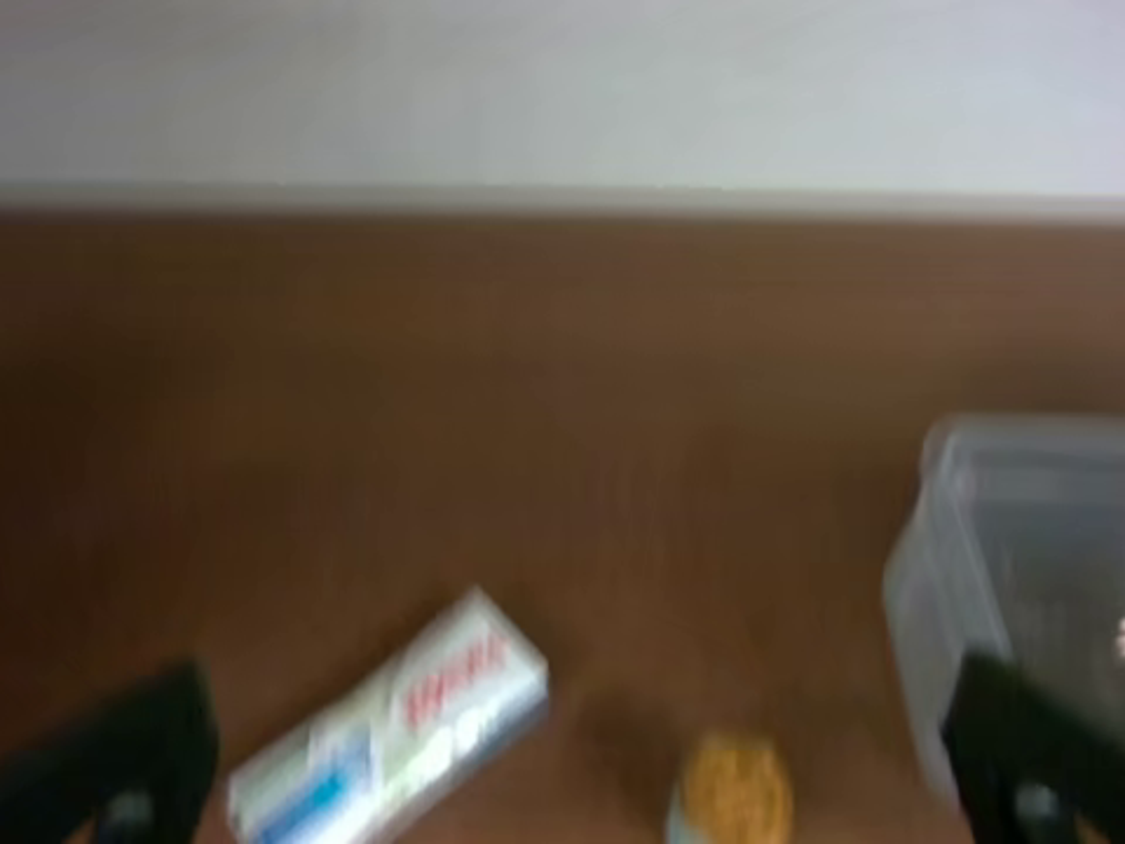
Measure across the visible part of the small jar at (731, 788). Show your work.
True size: about 4.0 cm
Edges: (676, 788), (791, 788)
Size in the image = 791 - 676 = 115 px
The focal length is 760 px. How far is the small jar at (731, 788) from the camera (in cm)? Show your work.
Distance from the camera = focal length * true size / size in the image = 760 * 4.0 / 115 = 26.4 cm
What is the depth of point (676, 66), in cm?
50.0
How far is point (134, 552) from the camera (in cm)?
38.1
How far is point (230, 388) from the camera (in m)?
0.454
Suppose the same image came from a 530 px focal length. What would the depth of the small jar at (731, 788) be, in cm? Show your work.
Distance from the camera = focal length * true size / size in the image = 530 * 4.0 / 115 = 18.4 cm
